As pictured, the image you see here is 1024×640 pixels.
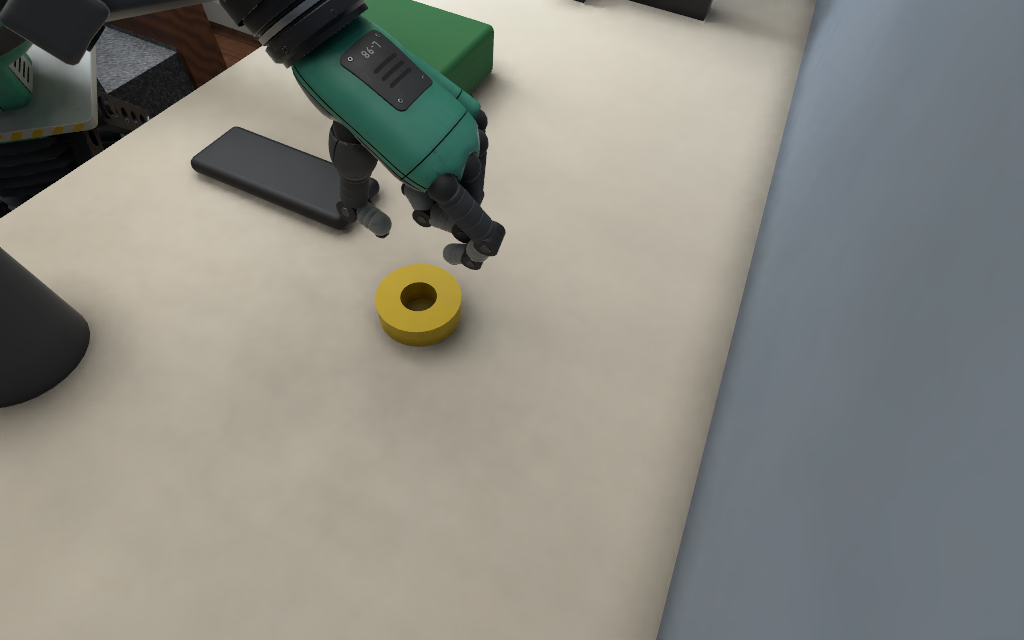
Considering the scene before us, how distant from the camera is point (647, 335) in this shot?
0.442m

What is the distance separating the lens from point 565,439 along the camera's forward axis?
38.4 cm

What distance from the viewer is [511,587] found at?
0.326m

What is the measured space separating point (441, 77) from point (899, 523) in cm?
29.2

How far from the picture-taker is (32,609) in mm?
302

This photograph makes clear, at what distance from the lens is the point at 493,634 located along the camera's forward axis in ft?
1.019

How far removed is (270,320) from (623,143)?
421mm

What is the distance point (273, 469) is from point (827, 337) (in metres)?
0.351

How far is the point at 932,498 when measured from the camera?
5.50 inches

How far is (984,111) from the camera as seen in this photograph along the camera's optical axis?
0.195 metres

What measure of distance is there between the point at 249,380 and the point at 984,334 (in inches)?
16.51

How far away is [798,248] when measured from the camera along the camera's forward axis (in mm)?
361

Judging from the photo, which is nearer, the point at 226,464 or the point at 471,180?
the point at 471,180

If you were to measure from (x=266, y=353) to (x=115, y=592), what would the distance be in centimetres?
17.5

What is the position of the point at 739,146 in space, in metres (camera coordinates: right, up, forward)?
(0.267, 0.204, 0.603)

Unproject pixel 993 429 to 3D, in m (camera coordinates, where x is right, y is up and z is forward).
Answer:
(0.121, -0.028, 0.129)

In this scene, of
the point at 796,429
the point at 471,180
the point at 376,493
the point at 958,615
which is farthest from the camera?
the point at 376,493

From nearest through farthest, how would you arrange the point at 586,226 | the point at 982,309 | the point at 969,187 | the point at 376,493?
the point at 982,309 → the point at 969,187 → the point at 376,493 → the point at 586,226

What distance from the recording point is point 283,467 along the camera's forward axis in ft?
1.175

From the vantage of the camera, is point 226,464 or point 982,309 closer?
point 982,309

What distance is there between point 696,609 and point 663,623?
0.054 metres

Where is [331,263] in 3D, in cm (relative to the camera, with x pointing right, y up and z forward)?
(-16.3, 5.1, 46.3)

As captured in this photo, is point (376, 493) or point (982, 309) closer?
point (982, 309)
